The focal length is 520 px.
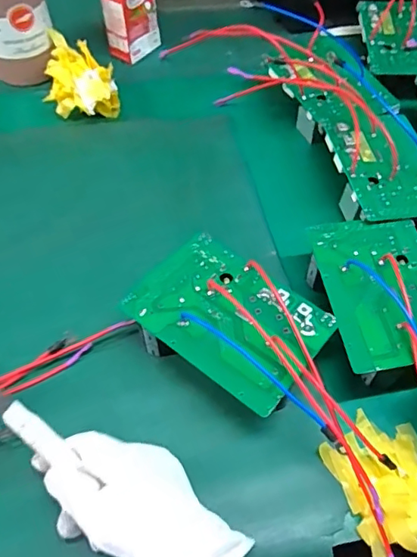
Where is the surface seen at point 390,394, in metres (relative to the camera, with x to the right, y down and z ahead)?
(0.168, 0.107, 0.461)

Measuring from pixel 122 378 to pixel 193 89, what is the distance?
1.352ft

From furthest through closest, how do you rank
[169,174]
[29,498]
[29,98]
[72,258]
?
[29,98], [169,174], [72,258], [29,498]

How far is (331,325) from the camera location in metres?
0.44

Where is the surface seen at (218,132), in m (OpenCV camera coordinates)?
(0.014, -0.181, 0.652)

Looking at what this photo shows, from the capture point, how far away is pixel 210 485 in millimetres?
417

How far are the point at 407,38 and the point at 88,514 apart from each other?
66.2 cm

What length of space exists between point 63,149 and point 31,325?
24.6cm

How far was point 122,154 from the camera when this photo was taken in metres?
0.64

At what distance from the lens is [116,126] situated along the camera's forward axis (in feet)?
2.18

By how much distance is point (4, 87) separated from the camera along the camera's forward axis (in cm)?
70.3

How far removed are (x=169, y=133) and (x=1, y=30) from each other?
0.23 metres

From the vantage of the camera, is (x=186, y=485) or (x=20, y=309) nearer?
(x=186, y=485)

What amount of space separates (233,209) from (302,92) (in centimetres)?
17.1

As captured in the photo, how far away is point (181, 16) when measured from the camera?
817 mm

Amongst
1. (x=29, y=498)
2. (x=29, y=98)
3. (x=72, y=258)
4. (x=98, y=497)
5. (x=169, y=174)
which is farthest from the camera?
(x=29, y=98)

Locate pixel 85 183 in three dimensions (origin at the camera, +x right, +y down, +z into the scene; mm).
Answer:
(-139, -108, 614)

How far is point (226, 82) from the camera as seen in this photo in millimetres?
692

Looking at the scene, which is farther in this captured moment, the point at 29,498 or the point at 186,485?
the point at 29,498

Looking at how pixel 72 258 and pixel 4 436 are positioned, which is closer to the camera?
pixel 4 436

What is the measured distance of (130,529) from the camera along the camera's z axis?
35.6cm

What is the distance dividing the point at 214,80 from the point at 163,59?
9.1cm

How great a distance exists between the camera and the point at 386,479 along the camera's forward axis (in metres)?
0.39
